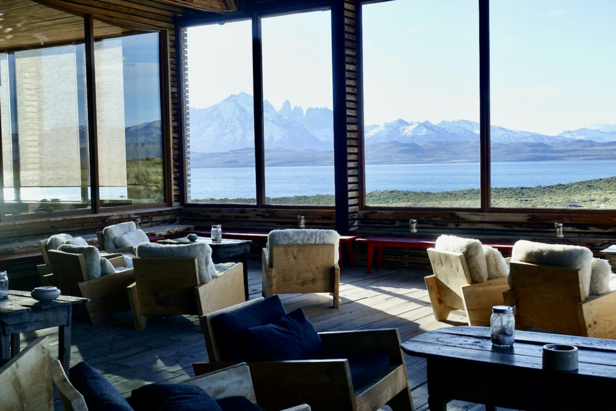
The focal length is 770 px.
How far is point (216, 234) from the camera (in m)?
8.154
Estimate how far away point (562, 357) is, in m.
3.144
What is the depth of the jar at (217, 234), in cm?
821.0
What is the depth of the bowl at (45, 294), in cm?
513.1
